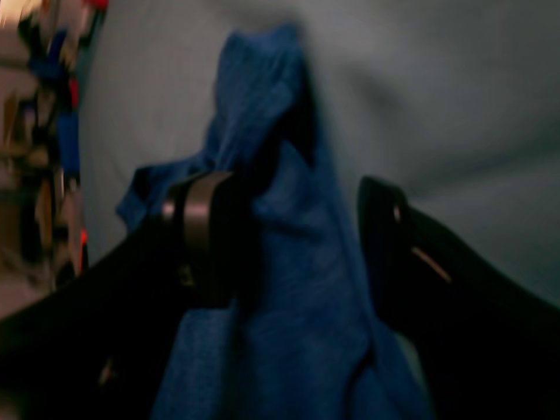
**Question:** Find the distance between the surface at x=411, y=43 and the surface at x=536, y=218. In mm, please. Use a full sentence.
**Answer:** The straight-line distance between the surface at x=411, y=43 and the surface at x=536, y=218 is 60 mm.

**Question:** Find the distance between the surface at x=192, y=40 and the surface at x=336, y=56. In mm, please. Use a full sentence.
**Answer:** The straight-line distance between the surface at x=192, y=40 and the surface at x=336, y=56 is 140 mm.

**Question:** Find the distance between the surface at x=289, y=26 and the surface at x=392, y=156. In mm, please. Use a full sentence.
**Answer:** The straight-line distance between the surface at x=289, y=26 and the surface at x=392, y=156 is 72 mm.

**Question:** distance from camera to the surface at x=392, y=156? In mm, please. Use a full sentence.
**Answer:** The surface at x=392, y=156 lies at roughly 98 mm from the camera.

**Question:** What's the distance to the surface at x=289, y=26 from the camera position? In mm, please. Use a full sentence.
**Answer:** The z-distance from the camera to the surface at x=289, y=26 is 129 mm.

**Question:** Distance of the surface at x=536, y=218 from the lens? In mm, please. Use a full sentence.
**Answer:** By my estimate, the surface at x=536, y=218 is 69 mm from the camera.

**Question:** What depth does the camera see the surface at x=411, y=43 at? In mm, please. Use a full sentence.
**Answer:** The camera sees the surface at x=411, y=43 at a depth of 93 mm.

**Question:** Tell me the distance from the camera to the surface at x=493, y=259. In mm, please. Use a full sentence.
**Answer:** The camera is separated from the surface at x=493, y=259 by 76 mm.

